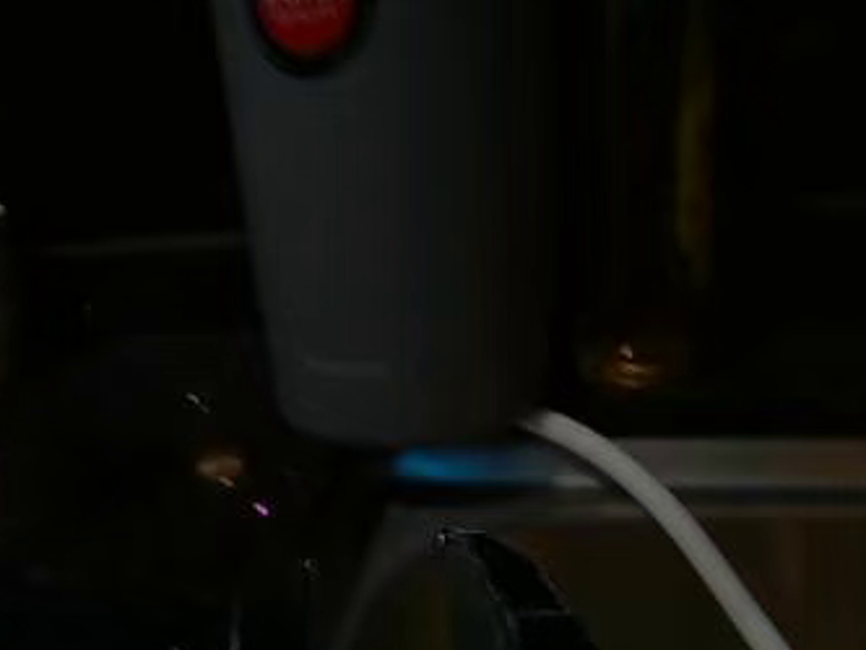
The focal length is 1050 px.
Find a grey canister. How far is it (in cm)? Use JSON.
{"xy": [365, 97], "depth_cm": 33.1}
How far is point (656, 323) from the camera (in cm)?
39.6
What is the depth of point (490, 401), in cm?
37.6
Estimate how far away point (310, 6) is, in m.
0.32
